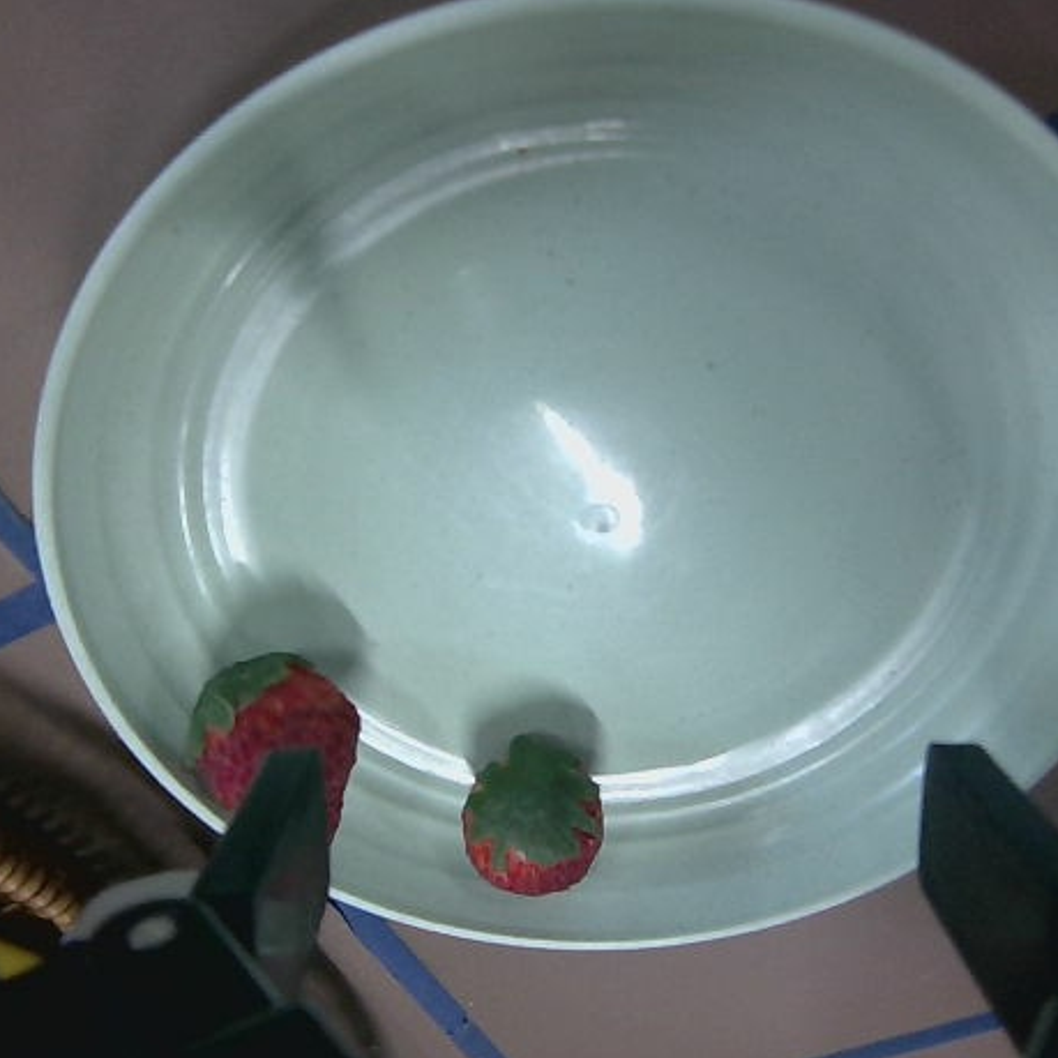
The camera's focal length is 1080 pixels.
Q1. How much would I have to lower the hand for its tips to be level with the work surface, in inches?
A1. 2.3 inches

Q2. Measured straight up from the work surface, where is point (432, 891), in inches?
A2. 0.6 inches

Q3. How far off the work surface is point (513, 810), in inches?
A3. 0.8 inches

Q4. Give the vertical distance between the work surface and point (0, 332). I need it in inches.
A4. 0.0 inches

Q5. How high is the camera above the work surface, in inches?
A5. 6.8 inches

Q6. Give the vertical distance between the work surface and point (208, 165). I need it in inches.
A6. 0.9 inches

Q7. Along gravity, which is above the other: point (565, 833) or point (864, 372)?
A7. point (565, 833)

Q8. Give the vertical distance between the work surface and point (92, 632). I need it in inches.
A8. 0.9 inches

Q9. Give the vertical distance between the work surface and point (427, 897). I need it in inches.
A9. 0.6 inches

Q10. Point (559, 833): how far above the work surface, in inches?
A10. 0.9 inches

